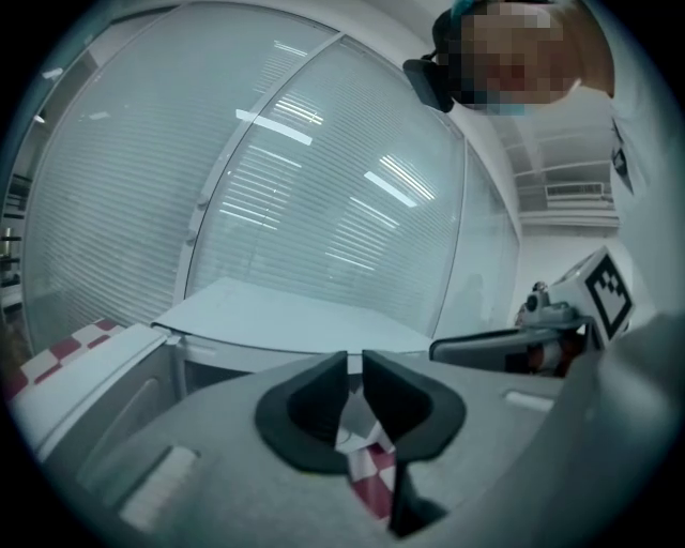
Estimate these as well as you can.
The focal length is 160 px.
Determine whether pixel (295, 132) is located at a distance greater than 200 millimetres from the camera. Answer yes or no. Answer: yes
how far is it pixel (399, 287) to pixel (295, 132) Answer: 72.6 centimetres
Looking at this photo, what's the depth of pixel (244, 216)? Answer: 39.8 centimetres
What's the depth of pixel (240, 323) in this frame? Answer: 16.6 centimetres
